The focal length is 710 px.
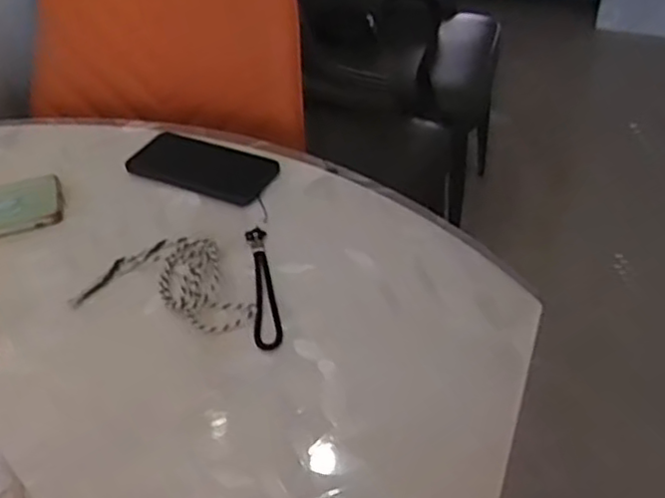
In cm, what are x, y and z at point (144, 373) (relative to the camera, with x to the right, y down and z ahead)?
(-15.2, 10.1, 57.3)

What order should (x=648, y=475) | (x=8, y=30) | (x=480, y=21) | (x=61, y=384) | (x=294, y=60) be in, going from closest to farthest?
(x=61, y=384), (x=294, y=60), (x=8, y=30), (x=648, y=475), (x=480, y=21)

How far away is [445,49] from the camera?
4.534ft

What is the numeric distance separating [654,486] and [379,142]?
2.647 ft

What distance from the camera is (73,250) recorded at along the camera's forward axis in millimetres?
675

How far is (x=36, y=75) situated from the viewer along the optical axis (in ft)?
3.111

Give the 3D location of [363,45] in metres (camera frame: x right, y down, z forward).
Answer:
(0.063, -0.413, 1.427)

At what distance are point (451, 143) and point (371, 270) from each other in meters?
0.691

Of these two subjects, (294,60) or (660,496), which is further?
(660,496)

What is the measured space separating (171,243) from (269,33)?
0.317 meters

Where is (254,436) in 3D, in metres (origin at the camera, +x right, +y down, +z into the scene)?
(-0.057, 0.139, 0.521)

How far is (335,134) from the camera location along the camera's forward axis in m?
1.355

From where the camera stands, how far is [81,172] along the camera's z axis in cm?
75.7

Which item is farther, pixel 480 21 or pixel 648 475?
pixel 480 21

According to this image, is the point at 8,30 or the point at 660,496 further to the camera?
the point at 660,496

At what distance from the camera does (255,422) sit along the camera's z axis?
0.530 metres

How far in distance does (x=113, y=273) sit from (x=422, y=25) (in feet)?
3.190

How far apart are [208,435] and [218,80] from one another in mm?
506

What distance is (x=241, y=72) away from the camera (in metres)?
0.869

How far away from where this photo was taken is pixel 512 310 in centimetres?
58.2

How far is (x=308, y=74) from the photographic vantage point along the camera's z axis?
1.365m

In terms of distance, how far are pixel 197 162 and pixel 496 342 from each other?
0.375 m

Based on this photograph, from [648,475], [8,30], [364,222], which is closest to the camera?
[364,222]
